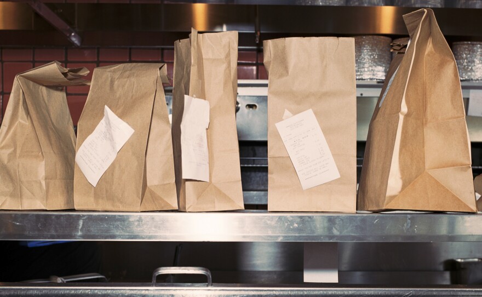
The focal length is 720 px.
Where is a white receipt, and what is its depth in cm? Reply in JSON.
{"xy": [195, 138], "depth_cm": 127.2}
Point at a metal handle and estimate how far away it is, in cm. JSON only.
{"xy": [182, 272], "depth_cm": 127.4}
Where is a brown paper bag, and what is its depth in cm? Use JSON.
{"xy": [420, 131], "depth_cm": 125.4}
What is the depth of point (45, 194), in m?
1.34
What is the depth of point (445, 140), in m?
1.25
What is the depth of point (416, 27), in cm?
127.2
